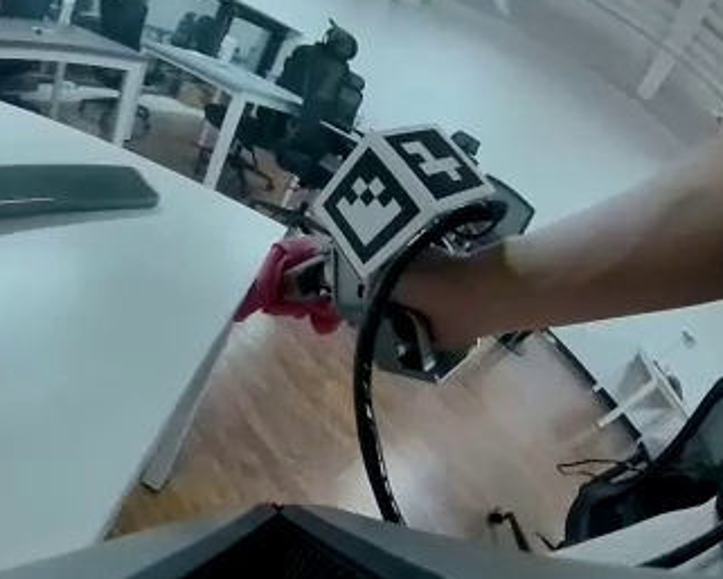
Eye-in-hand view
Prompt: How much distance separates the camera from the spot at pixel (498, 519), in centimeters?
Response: 127.2 centimeters

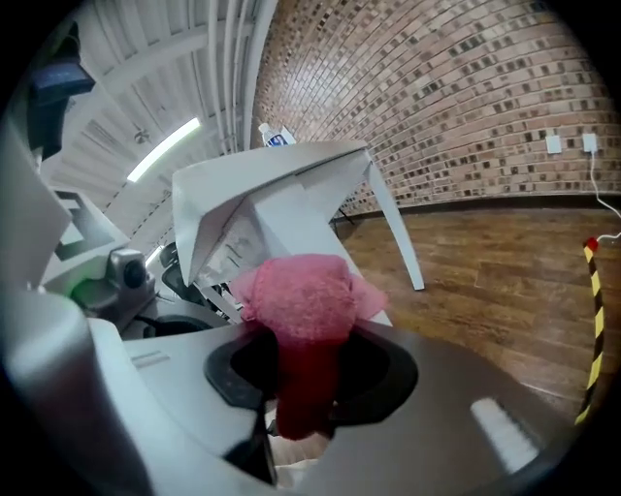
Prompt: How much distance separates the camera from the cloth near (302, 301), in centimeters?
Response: 6.7 centimeters

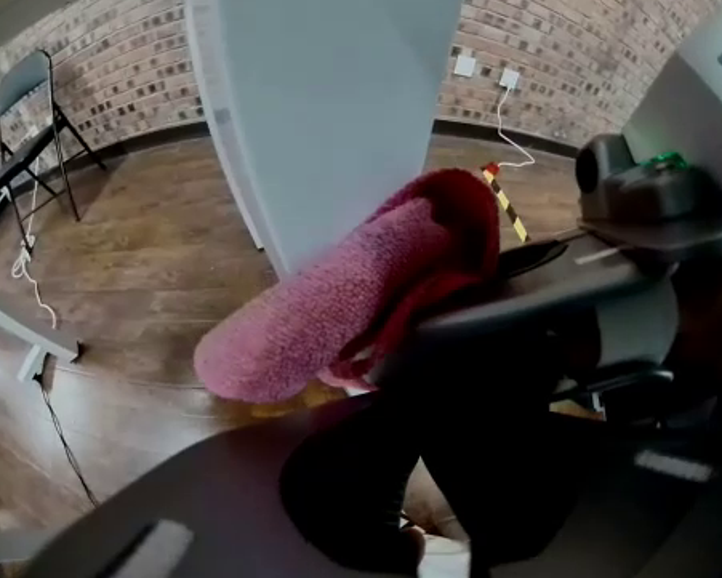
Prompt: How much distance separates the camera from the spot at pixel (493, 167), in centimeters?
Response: 94.4 centimeters

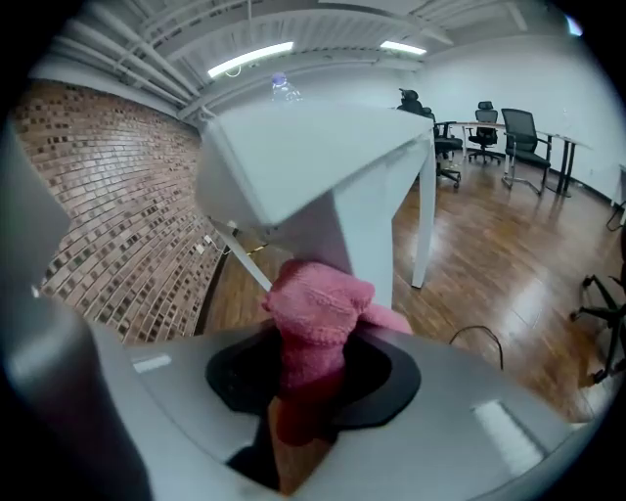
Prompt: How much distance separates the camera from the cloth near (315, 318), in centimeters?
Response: 7.4 centimeters

